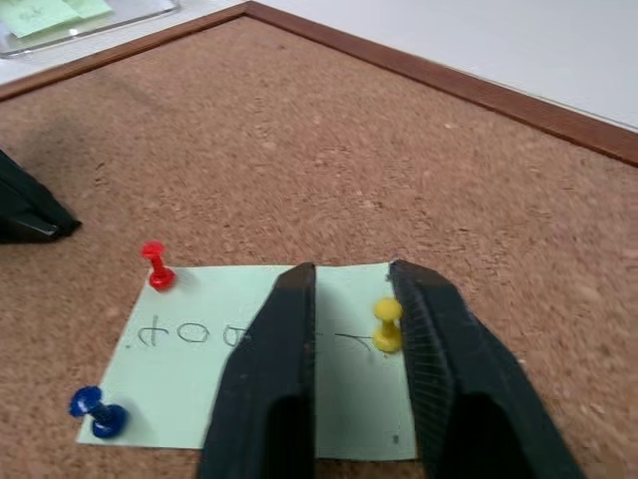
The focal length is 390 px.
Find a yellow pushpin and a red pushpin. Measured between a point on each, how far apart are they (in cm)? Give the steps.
Yellow pushpin: pixel (386, 338), depth ≈ 9.5 cm
Red pushpin: pixel (162, 278), depth ≈ 11.4 cm
Gap across the image ≈ 6.3 cm
Depth gap = 11.4 - 9.5 = 1.9 cm
Straight-line distance = sqrt(gap across the image^2 + depth gap^2) = sqrt(6.3^2 + 1.9^2) = 6.6 cm
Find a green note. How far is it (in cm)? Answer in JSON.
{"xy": [25, 17], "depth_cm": 31.1}
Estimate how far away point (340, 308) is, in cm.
10.5
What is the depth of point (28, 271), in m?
0.12
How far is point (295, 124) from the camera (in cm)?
17.0
